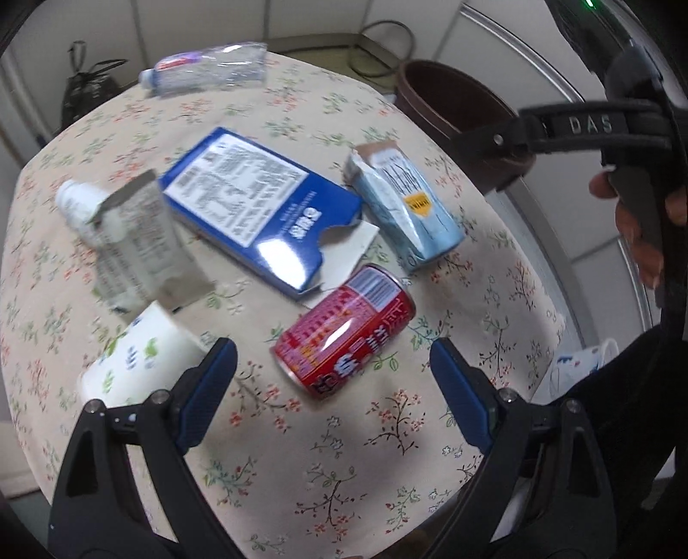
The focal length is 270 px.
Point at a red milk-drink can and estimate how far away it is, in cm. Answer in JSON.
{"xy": [330, 344], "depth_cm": 14.0}
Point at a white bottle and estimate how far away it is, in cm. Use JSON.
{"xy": [228, 65], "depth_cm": 26.4}
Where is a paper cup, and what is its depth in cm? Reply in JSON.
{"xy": [154, 352], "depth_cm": 11.5}
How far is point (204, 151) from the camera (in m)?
0.194
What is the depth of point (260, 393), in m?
0.168
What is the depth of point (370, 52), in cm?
79.8
